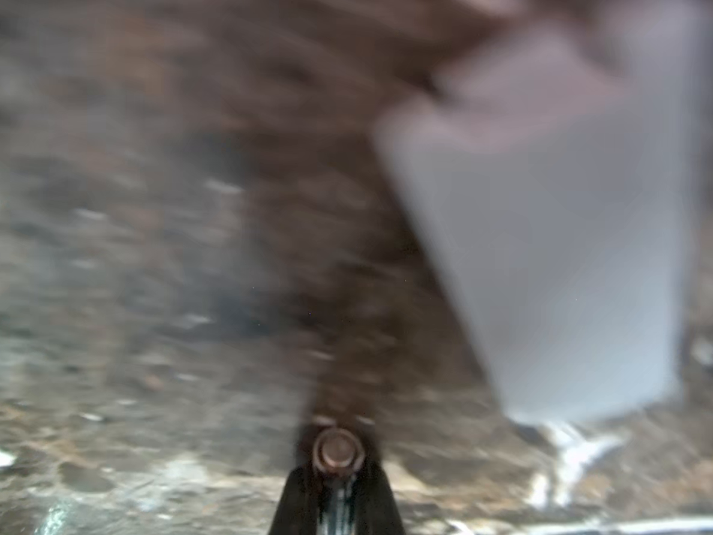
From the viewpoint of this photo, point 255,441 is 0.091 metres away.
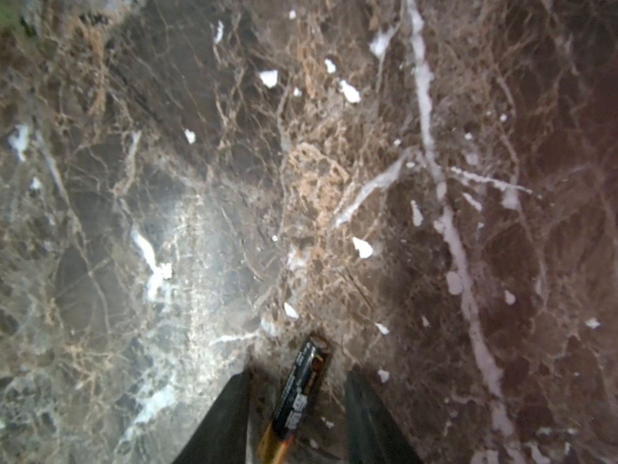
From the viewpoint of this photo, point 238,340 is 0.097 metres away.
